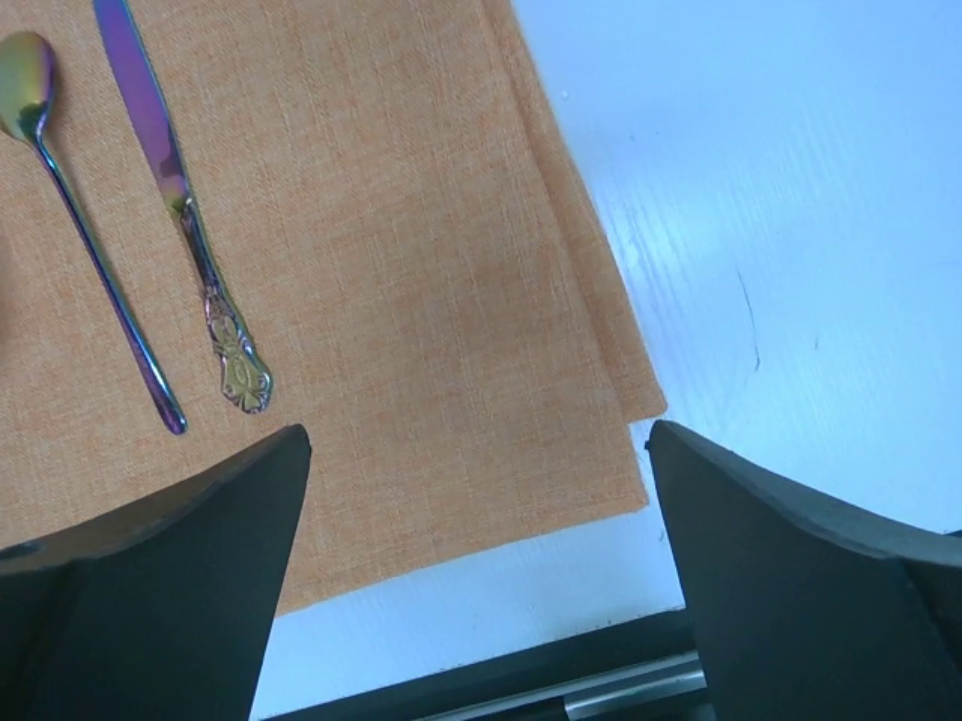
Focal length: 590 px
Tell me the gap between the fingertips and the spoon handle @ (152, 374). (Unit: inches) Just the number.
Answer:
8.9
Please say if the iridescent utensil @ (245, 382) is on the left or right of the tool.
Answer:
left
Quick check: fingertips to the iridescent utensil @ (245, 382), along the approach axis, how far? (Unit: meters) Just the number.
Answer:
0.100
